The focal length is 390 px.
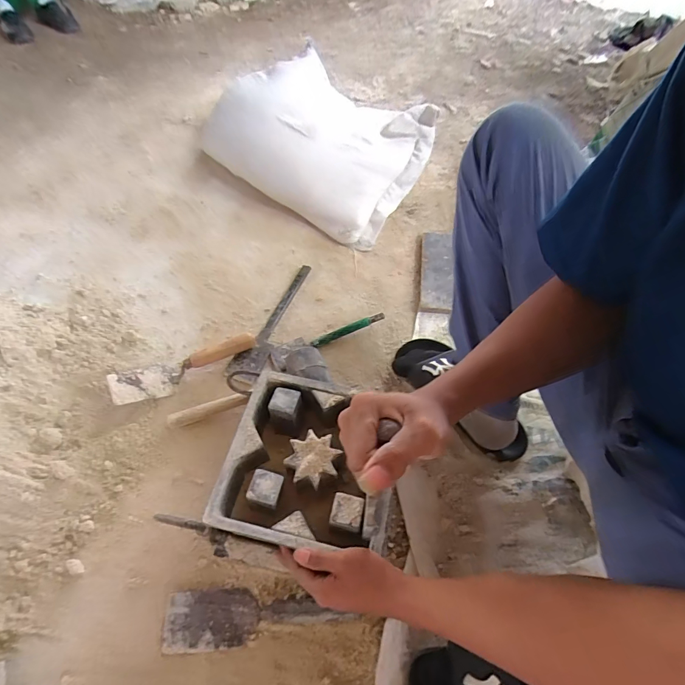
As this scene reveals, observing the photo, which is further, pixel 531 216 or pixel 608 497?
pixel 531 216

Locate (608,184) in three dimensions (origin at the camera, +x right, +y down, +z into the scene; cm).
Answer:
(22.5, -13.3, 32.7)

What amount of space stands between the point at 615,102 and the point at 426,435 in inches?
74.11

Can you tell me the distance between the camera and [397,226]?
40.55 inches

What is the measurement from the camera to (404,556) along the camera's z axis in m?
0.584

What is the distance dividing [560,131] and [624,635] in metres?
0.505

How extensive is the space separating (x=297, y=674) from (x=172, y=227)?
0.966 metres

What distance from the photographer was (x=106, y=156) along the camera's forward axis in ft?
3.818

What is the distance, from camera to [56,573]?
1.862 feet

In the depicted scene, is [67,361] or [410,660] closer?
[410,660]

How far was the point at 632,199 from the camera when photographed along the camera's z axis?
303mm

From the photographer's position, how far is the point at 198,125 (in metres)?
1.229

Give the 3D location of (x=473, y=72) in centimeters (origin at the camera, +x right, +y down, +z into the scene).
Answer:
(61.7, -127.4, 181.9)

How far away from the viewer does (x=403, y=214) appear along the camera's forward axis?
3.461ft

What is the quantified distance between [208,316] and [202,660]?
0.582 meters

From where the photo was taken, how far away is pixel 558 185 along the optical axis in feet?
1.600

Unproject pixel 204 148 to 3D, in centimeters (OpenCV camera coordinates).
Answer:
(-42.1, -58.9, 117.4)

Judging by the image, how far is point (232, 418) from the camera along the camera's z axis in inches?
27.72

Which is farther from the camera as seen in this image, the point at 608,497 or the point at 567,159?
the point at 567,159

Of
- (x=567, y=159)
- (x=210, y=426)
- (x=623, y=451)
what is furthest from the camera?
(x=210, y=426)

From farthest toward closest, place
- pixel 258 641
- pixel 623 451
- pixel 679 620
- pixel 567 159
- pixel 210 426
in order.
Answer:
pixel 210 426 > pixel 258 641 > pixel 567 159 > pixel 623 451 > pixel 679 620

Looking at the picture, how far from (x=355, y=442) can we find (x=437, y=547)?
40.5cm

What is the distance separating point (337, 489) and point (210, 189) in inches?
34.85
